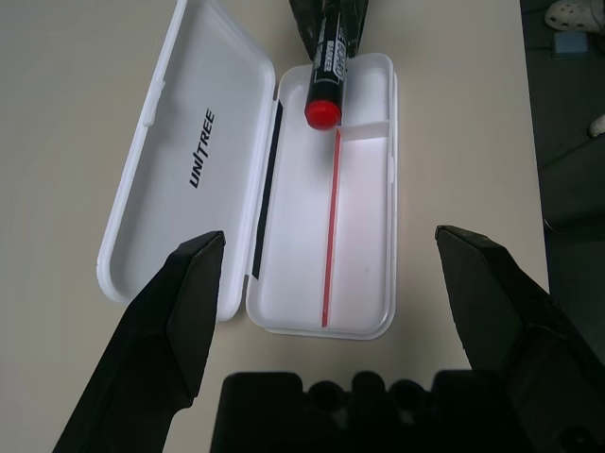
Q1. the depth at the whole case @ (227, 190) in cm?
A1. The z-distance from the camera to the whole case @ (227, 190) is 23.6cm.

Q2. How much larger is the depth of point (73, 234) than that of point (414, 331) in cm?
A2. Along the depth axis, point (73, 234) lies beyond point (414, 331) by 9.7cm.

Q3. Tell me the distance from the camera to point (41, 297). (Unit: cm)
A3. From where the picture was taken, point (41, 297) is about 28.0cm away.

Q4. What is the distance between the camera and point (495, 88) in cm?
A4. The camera sees point (495, 88) at a depth of 24.1cm.

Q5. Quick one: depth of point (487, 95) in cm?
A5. Seen from the camera, point (487, 95) lies at a depth of 24.0cm.

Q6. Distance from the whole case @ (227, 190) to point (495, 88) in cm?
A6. As the crow flies, point (495, 88) to the whole case @ (227, 190) is 18.5cm.

